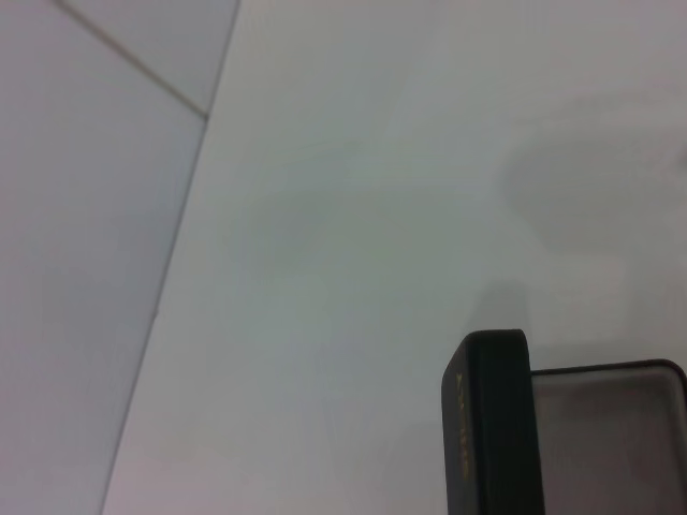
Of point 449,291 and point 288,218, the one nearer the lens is point 449,291.
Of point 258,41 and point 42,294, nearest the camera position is point 42,294.
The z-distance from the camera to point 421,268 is 13 inches.
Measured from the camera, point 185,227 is 17 inches away.
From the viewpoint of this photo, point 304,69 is 17 inches away.
